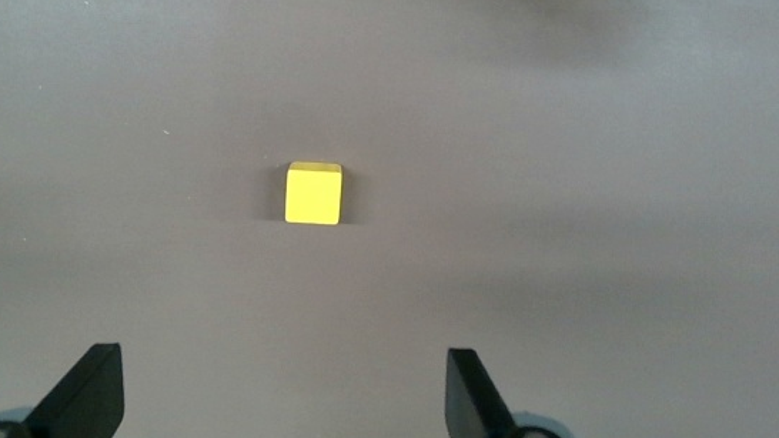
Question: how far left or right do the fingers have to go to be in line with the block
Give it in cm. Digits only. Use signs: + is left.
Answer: -0.1

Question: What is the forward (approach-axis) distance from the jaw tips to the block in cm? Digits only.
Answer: 33.7

